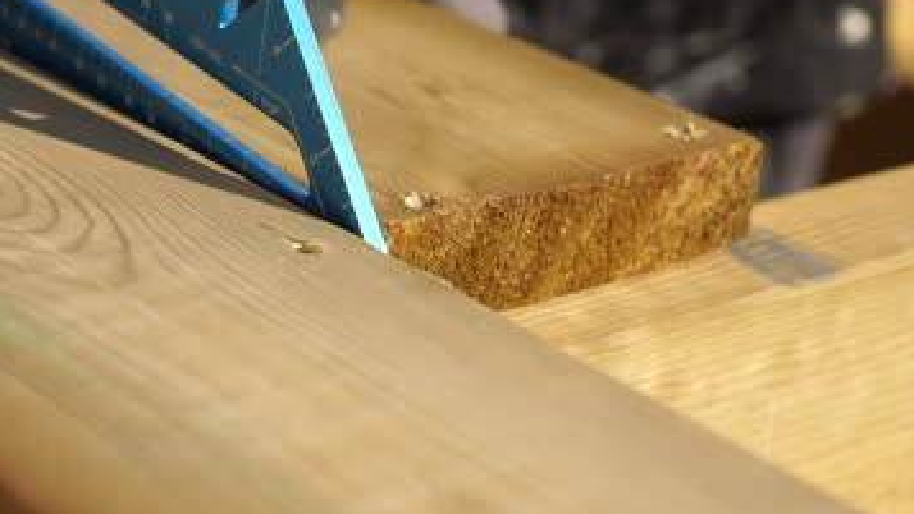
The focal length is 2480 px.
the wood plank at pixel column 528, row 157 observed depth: 863 millimeters
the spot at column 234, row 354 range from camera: 680 millimeters
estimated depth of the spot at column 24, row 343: 678 millimeters
